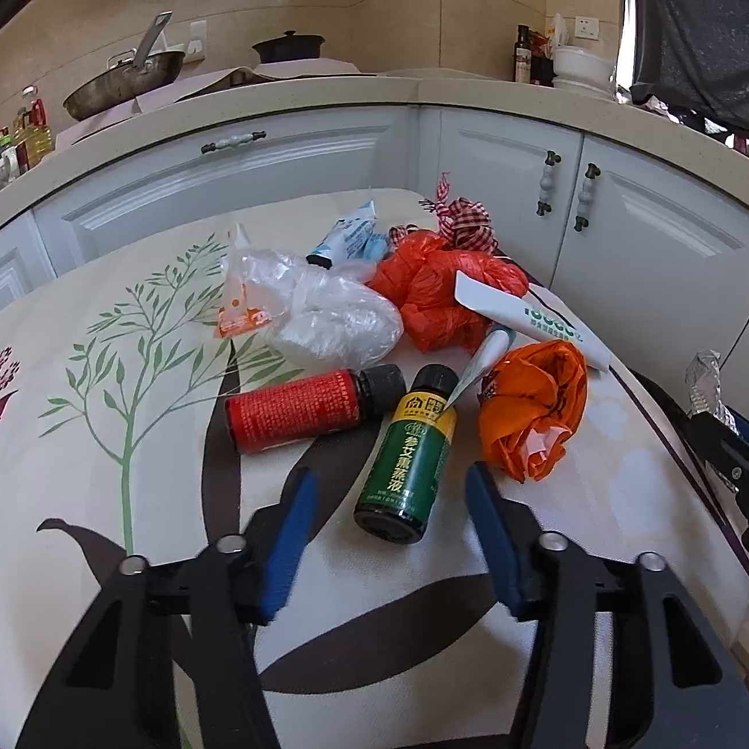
Suppose a sheet of paper hides the photo's right half. Would most of the white tube be hidden? Yes
Which side of the red bottle located at (294, 412) is the inner side, facing the white tube, in the image, right or left? Right
In 'from the camera, the red bottle located at (294, 412) is on the ___ of the green bottle located at (407, 461)', which option is incorrect, left or right? Right
